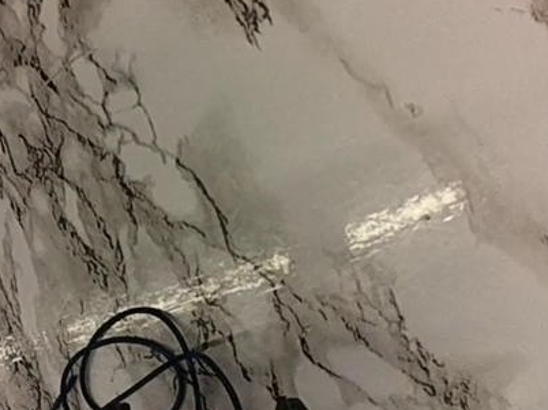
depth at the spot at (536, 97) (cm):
13.8
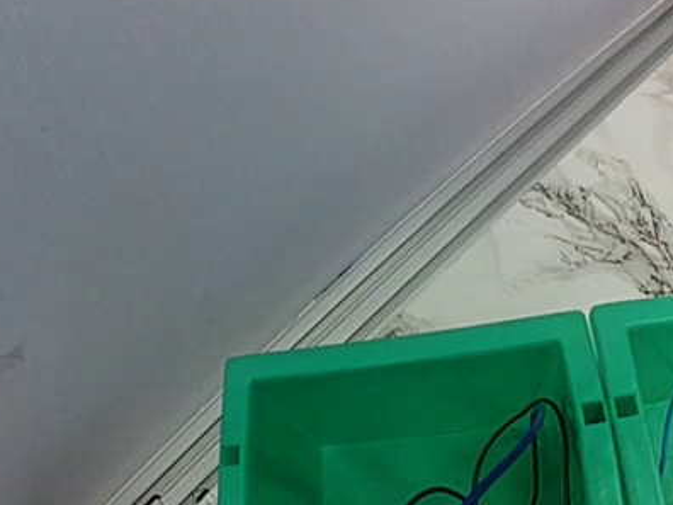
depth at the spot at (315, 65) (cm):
25.6
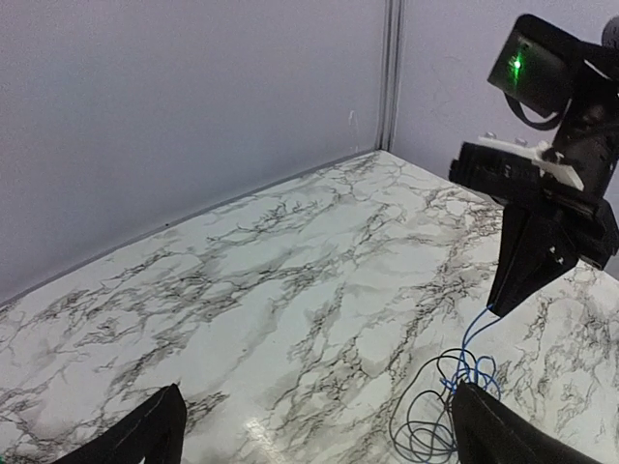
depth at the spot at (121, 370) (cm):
30.2
